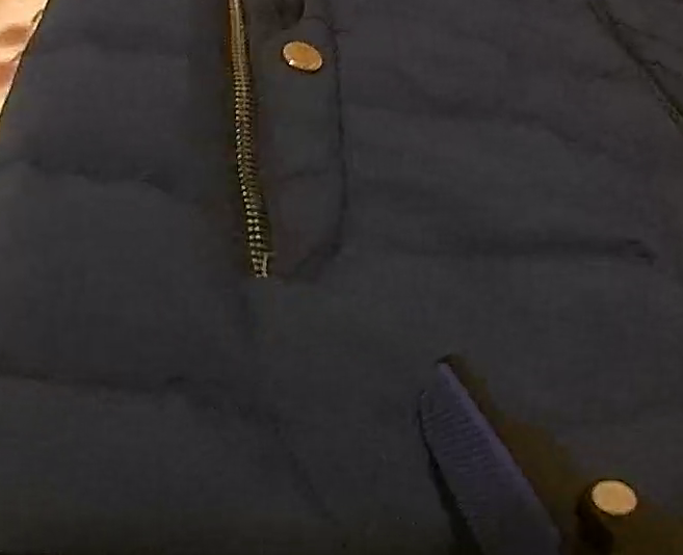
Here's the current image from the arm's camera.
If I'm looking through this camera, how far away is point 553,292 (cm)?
16.6 cm

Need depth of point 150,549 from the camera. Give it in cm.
9.1 cm

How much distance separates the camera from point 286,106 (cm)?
16.8 cm

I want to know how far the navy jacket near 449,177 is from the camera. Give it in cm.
17.7 cm

